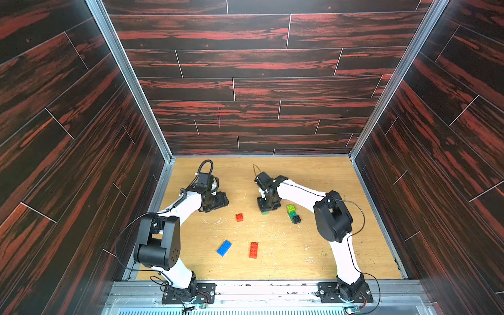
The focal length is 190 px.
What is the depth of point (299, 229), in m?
0.92
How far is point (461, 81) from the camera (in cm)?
60.7
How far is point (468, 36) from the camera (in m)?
0.60
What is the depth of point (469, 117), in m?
0.58
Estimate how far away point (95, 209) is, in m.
0.69
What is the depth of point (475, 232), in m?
0.57
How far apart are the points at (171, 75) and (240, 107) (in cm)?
33.7
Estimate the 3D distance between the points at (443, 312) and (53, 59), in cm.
150.1
